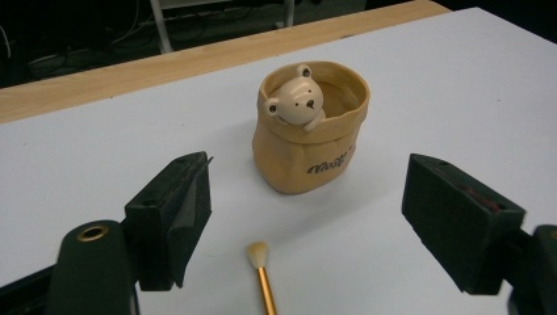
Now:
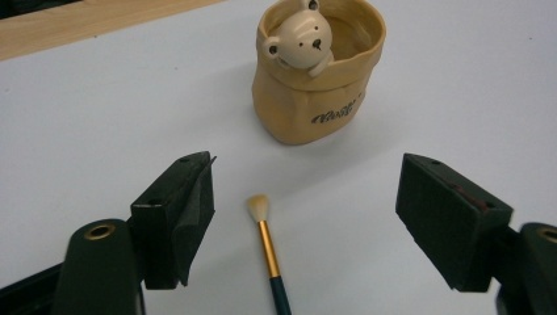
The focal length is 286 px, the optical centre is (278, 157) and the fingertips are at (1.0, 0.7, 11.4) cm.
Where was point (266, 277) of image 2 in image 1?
out of view
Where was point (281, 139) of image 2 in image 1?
[279, 189]
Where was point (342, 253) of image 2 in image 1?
[340, 300]
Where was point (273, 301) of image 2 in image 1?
out of view
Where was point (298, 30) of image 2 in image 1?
[294, 93]
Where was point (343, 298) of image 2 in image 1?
out of view
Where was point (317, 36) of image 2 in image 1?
[310, 97]
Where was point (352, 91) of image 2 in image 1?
[343, 144]
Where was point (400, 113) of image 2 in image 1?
[388, 165]
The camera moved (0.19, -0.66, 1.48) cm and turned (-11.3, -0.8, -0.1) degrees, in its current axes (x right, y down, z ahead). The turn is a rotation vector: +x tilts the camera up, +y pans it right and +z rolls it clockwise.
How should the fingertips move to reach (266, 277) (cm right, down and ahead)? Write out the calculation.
Same point in image 1: out of view, so can't triangulate
Estimated depth: about 17.4 cm
Right of the camera = (x - centre x) * depth / focal length = (266 - 278) * 17.4 / 286 = -0.7 cm
Down from the camera = (y - centre y) * depth / focal length = (277 - 157) * 17.4 / 286 = 7.3 cm
From the fingertips = (right, down, depth) - fingertips = (-0.7, 7.3, 17.4) - (1.0, 0.7, 11.4) = (-1.7, 6.6, 6.0) cm
Between the fingers? no
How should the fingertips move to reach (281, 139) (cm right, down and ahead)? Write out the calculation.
Same point in image 1: (279, 189)
Lens distortion: small
Without the rotation = (279, 189) rotated by (11.3, 0.8, 0.1) degrees = (283, 132)
Shift in y = 132 - 139 = -7 px, too small to triangulate
Estimated depth: about 21.2 cm
Right of the camera = (x - centre x) * depth / focal length = (281 - 278) * 21.2 / 286 = 0.2 cm
Down from the camera = (y - centre y) * depth / focal length = (139 - 157) * 21.2 / 286 = -1.3 cm
From the fingertips = (right, down, depth) - fingertips = (0.2, -1.3, 21.2) - (1.0, 0.7, 11.4) = (-0.8, -2.0, 9.8) cm
Between the fingers? no
